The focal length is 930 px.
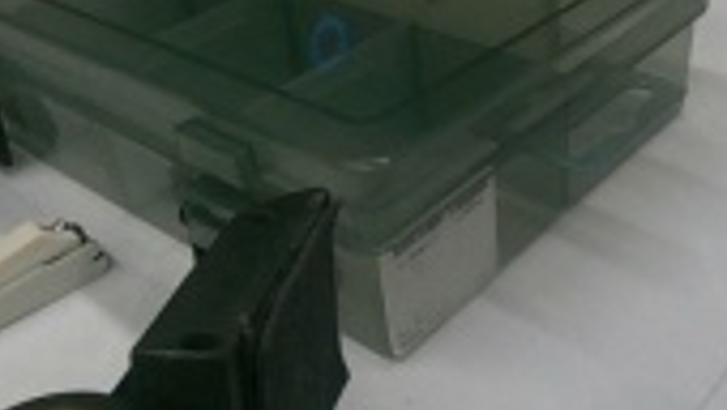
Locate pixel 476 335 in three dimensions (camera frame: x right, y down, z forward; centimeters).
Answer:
(2.5, 2.9, 20.1)

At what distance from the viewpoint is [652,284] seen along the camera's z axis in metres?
0.21

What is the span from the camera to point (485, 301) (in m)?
0.21

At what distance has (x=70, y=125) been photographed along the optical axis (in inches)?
9.86

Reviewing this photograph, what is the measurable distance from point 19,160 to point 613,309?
179 mm

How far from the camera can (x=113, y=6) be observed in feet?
0.94

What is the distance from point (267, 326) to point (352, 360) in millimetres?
126

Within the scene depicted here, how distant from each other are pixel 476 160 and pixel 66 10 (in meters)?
0.12

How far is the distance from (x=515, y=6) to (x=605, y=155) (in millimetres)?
55

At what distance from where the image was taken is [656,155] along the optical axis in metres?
0.25

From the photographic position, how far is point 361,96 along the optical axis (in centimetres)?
22.7

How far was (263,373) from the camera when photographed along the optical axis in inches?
2.98

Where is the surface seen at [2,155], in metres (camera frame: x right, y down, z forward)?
(-0.099, -0.013, 0.274)

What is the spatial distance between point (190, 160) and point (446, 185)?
55 millimetres

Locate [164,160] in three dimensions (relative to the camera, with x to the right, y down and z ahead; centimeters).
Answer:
(-4.3, -1.0, 21.6)

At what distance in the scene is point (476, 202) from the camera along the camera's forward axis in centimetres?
19.5

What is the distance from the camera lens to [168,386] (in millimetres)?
73
